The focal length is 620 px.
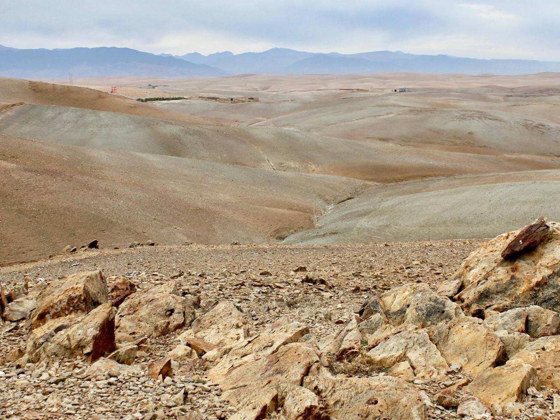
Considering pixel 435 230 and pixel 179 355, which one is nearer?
pixel 179 355

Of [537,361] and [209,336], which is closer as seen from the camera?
[537,361]

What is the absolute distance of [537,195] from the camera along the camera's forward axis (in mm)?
23693

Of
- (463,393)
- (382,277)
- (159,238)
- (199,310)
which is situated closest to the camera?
(463,393)

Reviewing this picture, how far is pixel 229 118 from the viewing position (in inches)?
3107

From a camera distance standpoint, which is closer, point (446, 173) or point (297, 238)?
point (297, 238)

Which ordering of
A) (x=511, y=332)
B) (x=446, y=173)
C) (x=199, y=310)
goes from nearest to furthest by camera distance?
(x=511, y=332) → (x=199, y=310) → (x=446, y=173)

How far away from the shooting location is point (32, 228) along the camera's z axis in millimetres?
19350

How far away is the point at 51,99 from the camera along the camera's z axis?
182 ft

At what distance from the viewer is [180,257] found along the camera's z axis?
1440 centimetres

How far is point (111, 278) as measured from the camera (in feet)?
34.7

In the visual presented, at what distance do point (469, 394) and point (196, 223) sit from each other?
1858 cm

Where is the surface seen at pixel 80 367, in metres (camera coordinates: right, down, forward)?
(-2.27, 1.79, 7.13)

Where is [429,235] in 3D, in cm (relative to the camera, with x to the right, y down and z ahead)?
(524, 88, 2170)

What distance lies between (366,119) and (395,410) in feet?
204

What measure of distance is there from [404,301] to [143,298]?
390 centimetres

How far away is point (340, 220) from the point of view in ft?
85.4

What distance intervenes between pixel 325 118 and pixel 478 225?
49.6 m

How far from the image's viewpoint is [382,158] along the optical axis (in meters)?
43.0

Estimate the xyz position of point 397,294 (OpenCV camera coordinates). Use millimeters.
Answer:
(1633, 1175, 8547)

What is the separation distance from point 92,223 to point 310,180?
55.6 ft

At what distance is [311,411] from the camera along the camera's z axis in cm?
548

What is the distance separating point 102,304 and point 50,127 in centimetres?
4018
